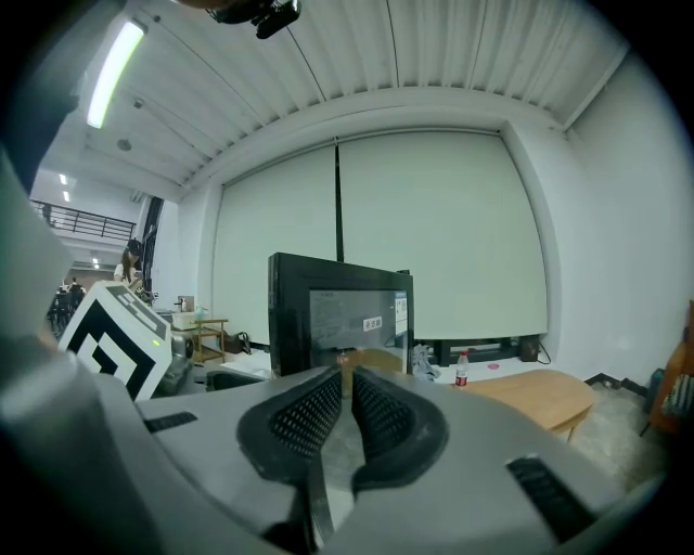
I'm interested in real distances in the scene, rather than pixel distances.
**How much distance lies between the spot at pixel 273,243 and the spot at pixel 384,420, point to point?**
167.6 cm

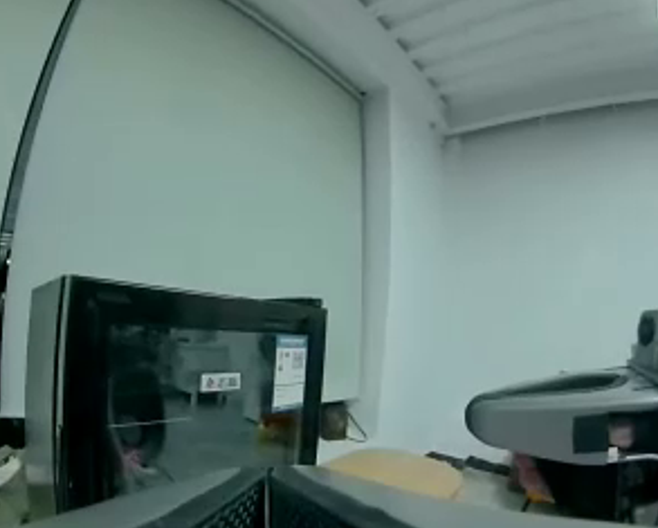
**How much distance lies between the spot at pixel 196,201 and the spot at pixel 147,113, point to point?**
37.8 cm

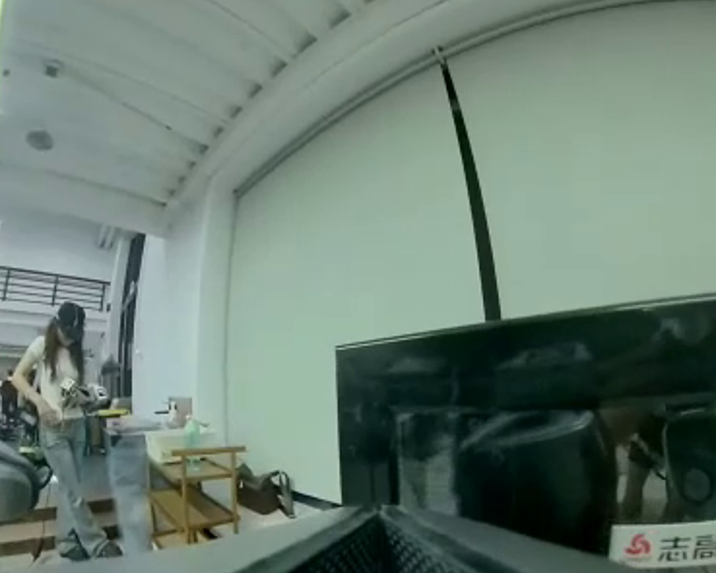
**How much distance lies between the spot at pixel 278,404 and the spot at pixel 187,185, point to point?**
190.6 cm

